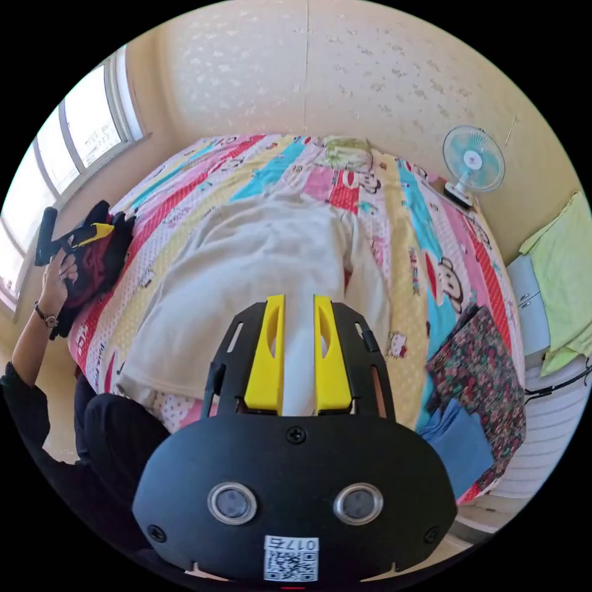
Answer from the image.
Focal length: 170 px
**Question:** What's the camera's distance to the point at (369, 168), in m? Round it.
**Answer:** 0.58 metres.

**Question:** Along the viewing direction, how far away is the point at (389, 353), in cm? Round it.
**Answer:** I'd estimate 30 centimetres.

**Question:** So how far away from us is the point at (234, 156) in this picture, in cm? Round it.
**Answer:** Looks like 65 centimetres.

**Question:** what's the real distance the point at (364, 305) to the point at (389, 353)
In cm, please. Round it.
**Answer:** It's about 11 centimetres.

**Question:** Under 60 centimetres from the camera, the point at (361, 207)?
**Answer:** yep

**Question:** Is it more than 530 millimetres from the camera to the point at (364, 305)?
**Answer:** nope

